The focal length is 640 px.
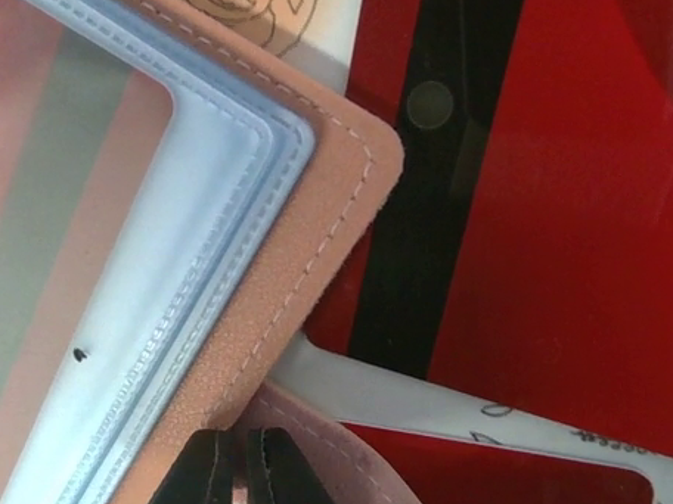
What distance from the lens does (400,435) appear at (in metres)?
0.09

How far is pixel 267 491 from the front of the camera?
72 mm

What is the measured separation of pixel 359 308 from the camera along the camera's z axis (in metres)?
0.09

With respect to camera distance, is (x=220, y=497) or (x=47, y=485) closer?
(x=220, y=497)

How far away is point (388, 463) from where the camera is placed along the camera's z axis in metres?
0.09

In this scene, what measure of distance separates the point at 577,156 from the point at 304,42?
0.114 feet

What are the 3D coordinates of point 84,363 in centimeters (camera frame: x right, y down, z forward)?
(-3.7, 1.6, 8.8)

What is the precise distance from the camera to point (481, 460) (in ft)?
0.30

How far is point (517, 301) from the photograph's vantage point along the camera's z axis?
0.08 meters

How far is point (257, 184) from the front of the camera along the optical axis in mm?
77

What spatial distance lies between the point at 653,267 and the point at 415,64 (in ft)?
0.12

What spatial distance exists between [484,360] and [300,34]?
0.05 meters

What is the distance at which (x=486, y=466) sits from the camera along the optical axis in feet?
0.30

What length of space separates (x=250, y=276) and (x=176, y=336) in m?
0.01

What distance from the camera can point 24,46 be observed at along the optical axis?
0.08 m

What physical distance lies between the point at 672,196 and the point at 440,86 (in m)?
0.03

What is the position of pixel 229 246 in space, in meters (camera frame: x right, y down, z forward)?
(-0.014, -0.001, 0.080)

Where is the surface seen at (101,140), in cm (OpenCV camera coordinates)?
(-3.0, -1.4, 7.8)
